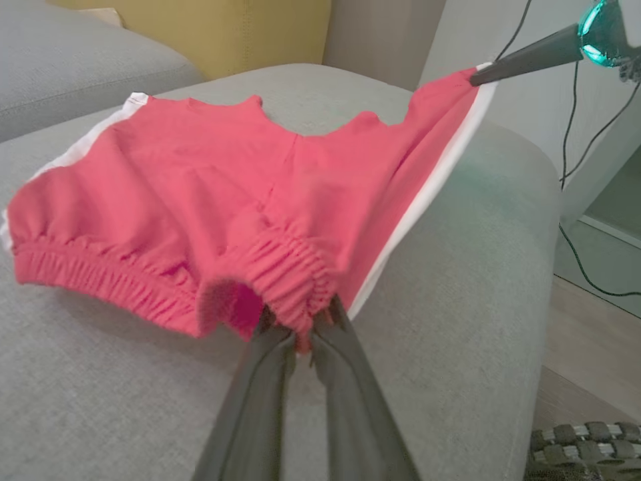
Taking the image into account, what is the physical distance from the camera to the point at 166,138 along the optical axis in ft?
0.921

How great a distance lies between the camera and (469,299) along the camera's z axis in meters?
0.236

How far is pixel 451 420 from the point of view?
17.2 cm

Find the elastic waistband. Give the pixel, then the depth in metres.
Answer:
[95, 281], 0.137 metres

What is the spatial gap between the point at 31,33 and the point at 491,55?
102.3cm

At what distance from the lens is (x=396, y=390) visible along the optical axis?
17.2 cm

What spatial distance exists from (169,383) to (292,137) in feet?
0.770

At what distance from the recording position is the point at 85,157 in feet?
0.722

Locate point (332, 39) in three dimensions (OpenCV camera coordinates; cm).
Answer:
(3.0, -50.4, 83.6)

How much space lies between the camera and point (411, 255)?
0.807ft

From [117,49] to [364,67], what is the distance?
554mm

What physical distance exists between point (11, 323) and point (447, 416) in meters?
0.229

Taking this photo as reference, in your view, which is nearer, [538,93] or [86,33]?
[86,33]

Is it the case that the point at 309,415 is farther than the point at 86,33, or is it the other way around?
the point at 86,33

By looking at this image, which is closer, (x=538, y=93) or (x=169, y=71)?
(x=169, y=71)

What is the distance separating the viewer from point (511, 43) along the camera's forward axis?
81.5 centimetres

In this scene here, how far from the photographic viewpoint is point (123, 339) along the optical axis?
0.504 feet

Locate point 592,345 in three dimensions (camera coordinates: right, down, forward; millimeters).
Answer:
(579, 224, 696)
